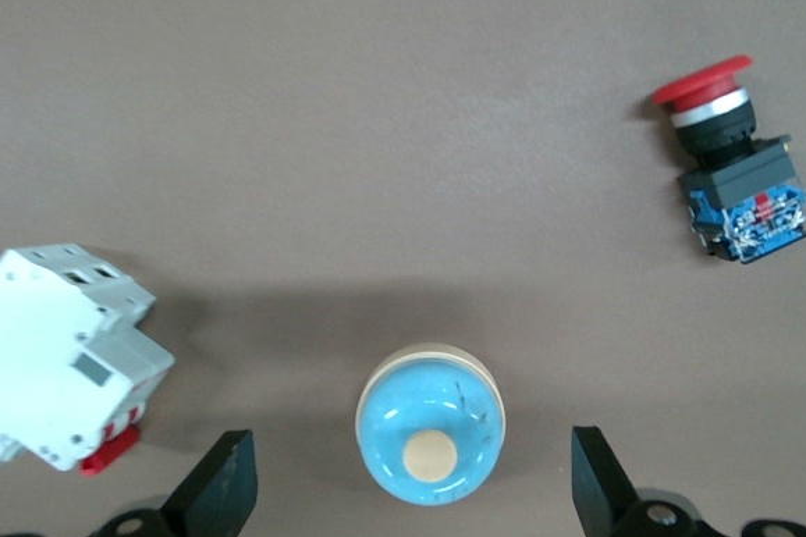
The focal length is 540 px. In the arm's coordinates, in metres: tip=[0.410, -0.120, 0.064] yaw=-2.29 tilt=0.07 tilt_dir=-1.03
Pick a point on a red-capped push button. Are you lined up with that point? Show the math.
Red-capped push button: at (693, 91)
Spot straight below the gripper: (416, 393)
Error right in the image ~ 0.109 m
Error up in the image ~ 0.115 m
Image right, in the arm's axes = (cos(yaw), sin(yaw)) = (cos(-2.29), sin(-2.29)) = (-0.659, -0.752)
Image up, in the arm's axes = (-sin(yaw), cos(yaw)) = (0.752, -0.659)
Move = error right * image right + error up * image up = 0.109 * (-0.659, -0.752) + 0.115 * (0.752, -0.659) = (0.015, -0.158) m
New position = tip + move = (0.410, -0.120) + (0.015, -0.158) = (0.425, -0.278) m
Distance to move = sqrt(0.015**2 + (-0.158)**2) = 0.159 m
Lined up (within 0.02 m)? 0.159 >= 0.02, so no
